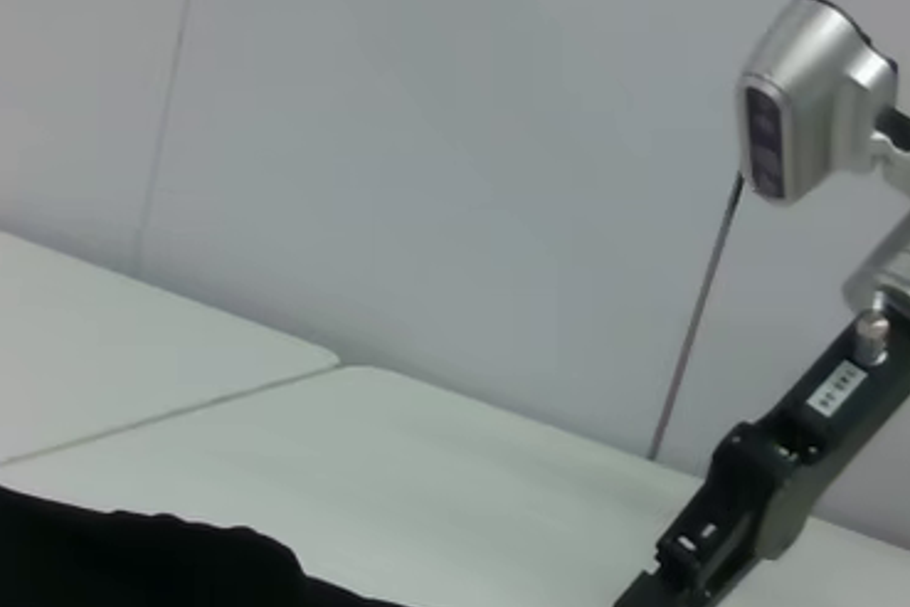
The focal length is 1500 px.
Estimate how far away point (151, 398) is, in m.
0.773
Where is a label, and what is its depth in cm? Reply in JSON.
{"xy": [844, 381], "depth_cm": 54.7}
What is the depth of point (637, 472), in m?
0.860
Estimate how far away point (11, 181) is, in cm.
103.9
